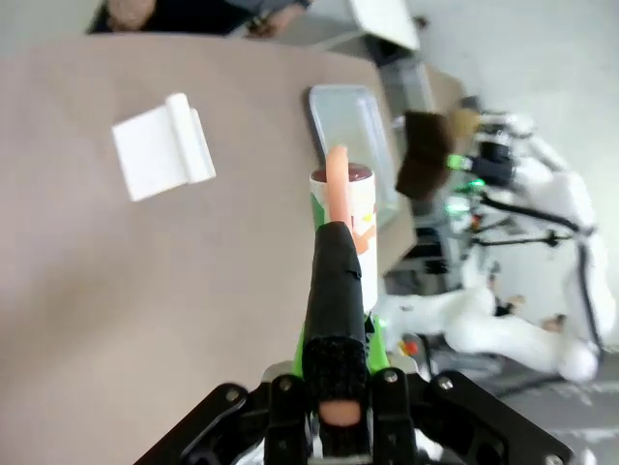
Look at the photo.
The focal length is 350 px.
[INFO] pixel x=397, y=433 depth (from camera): 8.2 cm
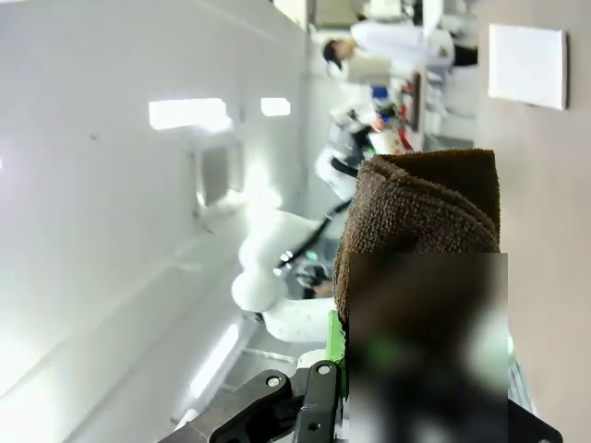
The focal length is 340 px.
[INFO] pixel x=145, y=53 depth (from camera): 180.0 cm
